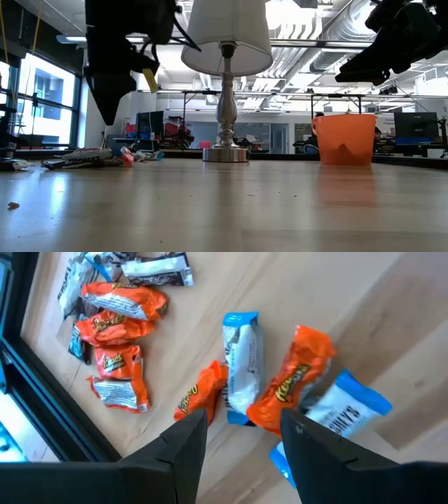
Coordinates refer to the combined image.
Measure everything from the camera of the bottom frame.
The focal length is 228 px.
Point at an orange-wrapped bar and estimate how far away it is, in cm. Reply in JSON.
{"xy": [287, 385], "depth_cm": 15.6}
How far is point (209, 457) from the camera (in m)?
0.221
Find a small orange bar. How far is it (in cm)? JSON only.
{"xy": [200, 392], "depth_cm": 17.8}
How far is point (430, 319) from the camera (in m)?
0.133
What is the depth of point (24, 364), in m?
0.302
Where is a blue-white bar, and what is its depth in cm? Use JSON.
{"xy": [241, 364], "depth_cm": 17.0}
